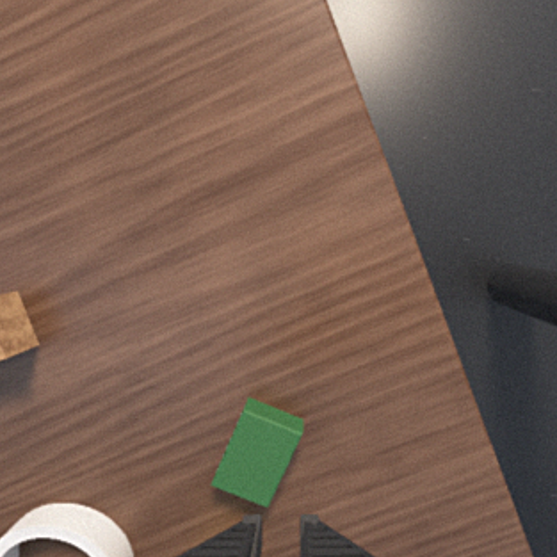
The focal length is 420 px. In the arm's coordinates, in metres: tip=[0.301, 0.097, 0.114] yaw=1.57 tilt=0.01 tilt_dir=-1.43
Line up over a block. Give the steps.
Block: at (258, 452)
Where the gripper would land: (294, 405)
Error right in the picture ≈ -0.022 m
Error up in the picture ≈ -0.022 m
Picture right, in the arm's axes = (cos(yaw), sin(yaw)) = (cos(1.57), sin(1.57)) = (0.001, 1.000)
Picture up, in the arm's axes = (-sin(yaw), cos(yaw)) = (-1.000, 0.001)
Move = error right × picture right + error up × picture up = -0.022 × (0.001, 1.000) + (-0.022) × (-1.000, 0.001) = (0.022, -0.022) m
New position = tip + move = (0.301, 0.097) + (0.022, -0.022) = (0.323, 0.075) m
Distance to move = √(0.022² + (-0.022)²) = 0.031 m
Lined up already (within 0.02 m)? 0.031 ≥ 0.02, so no
